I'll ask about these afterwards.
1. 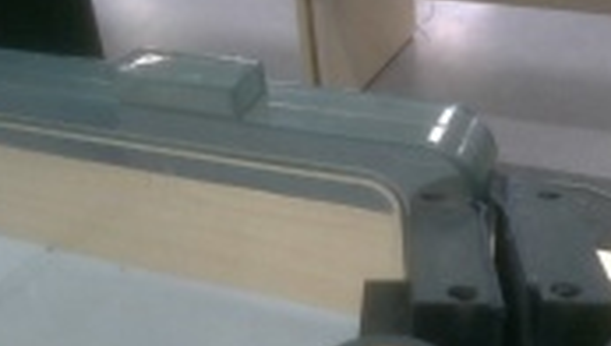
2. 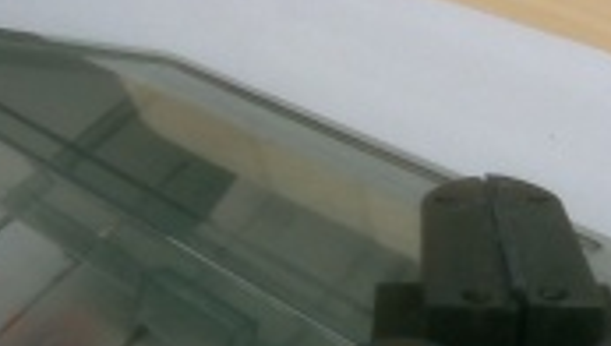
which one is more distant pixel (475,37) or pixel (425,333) Pixel (475,37)
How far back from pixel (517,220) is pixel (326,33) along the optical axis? 26.9 centimetres
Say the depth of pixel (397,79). 33.6 centimetres
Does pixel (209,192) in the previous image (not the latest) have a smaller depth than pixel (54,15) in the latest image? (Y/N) Y
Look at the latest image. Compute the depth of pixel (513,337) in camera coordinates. 7.8 centimetres
